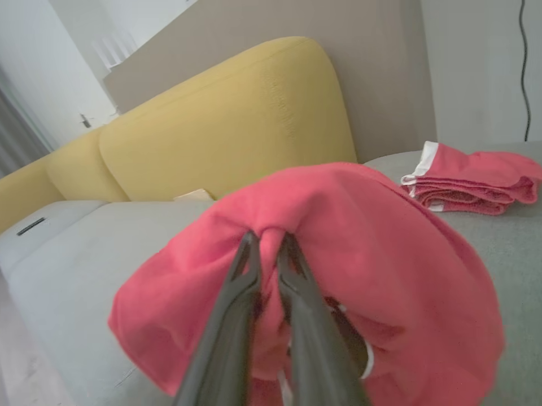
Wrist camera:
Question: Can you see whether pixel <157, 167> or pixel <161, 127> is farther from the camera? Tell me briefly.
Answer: Looks like pixel <157, 167>.

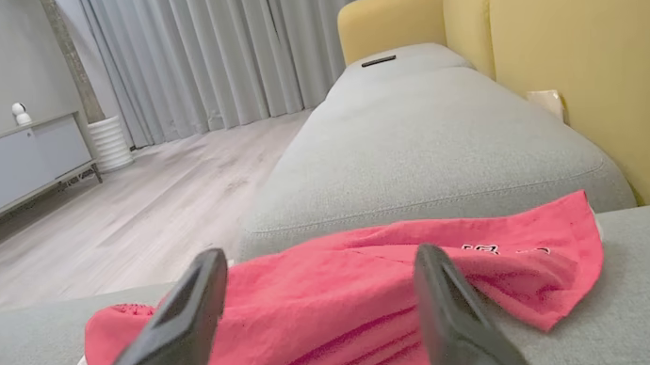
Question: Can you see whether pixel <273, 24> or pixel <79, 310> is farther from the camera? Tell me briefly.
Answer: Looks like pixel <273, 24>.

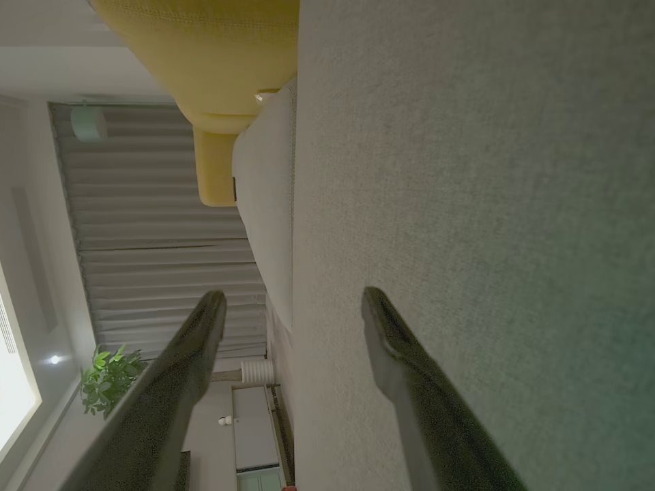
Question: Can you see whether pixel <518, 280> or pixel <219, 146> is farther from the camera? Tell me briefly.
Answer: Looks like pixel <219, 146>.

